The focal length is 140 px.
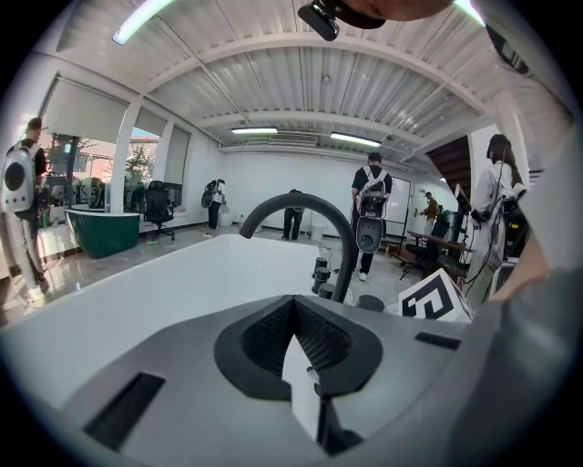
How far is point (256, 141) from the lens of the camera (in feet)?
12.315

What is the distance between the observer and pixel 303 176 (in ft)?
13.330

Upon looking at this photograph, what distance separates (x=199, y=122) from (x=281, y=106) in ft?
7.190

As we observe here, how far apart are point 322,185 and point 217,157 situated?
3579mm

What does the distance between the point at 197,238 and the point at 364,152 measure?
203.59 inches

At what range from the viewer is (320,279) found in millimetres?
431

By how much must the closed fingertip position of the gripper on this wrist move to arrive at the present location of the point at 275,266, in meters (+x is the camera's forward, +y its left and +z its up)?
(0.883, 0.126, -0.225)

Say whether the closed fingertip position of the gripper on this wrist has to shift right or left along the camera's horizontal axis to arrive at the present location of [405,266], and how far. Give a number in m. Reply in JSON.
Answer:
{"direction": "right", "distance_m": 2.294}

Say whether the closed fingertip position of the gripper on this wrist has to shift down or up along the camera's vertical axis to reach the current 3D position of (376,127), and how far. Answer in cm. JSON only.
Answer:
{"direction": "up", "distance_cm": 221.9}

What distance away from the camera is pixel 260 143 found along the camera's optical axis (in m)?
3.770

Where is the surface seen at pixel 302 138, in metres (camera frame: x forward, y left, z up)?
(3.288, -0.305, 2.434)

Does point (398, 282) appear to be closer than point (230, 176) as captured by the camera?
Yes

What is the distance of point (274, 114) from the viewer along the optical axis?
96.96 inches

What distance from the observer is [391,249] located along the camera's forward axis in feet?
9.941

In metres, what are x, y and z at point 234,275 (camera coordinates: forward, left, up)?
(0.991, 0.440, -0.363)

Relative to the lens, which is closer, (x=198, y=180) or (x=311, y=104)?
(x=311, y=104)

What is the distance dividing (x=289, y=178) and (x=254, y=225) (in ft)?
13.778

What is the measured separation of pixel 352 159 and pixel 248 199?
3.504 metres

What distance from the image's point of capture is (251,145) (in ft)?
12.354

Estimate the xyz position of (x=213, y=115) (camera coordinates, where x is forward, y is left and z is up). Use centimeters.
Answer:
(251.8, 189.8, 277.8)

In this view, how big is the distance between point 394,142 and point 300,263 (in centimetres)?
386.1

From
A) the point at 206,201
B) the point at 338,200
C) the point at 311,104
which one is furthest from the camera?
the point at 338,200

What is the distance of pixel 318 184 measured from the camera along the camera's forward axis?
405.5 centimetres

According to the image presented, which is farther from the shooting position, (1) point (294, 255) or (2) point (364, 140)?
(2) point (364, 140)

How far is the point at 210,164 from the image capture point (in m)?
3.744

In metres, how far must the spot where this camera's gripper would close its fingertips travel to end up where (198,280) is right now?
0.822

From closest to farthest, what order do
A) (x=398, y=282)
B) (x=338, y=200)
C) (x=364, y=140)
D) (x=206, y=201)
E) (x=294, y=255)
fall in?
1. (x=294, y=255)
2. (x=398, y=282)
3. (x=364, y=140)
4. (x=206, y=201)
5. (x=338, y=200)
